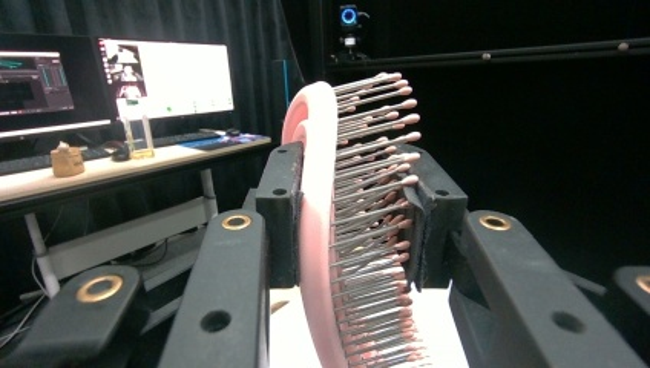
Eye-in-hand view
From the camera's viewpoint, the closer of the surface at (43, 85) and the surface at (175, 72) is the surface at (43, 85).
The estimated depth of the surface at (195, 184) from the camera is 2.0m.
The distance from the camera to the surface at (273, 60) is 2.4m.
